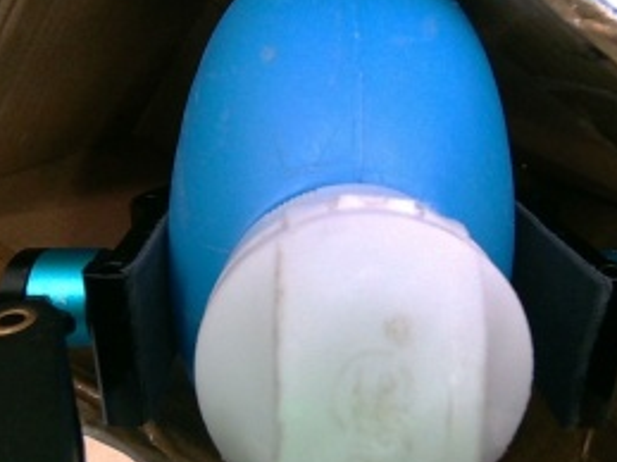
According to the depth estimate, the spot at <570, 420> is 8 centimeters from the camera.
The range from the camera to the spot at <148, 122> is 23 centimeters.
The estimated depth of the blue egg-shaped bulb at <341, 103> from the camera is 7 centimeters.
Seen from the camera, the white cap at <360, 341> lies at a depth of 5 centimeters.
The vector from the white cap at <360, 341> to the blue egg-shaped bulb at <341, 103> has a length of 4 centimeters.
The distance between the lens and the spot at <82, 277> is 7 centimeters.
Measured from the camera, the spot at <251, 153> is 7 centimeters away.
